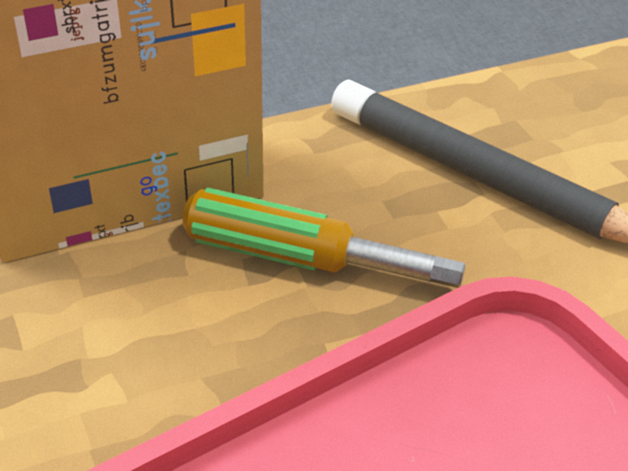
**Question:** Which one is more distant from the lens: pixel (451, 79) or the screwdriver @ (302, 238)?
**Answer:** pixel (451, 79)

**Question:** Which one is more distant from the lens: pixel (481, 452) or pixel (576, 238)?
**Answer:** pixel (576, 238)

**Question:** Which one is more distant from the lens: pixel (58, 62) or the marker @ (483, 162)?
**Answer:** the marker @ (483, 162)

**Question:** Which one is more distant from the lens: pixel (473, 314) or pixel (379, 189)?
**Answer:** pixel (379, 189)

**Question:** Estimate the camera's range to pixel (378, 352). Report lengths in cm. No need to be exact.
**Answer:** roughly 32 cm

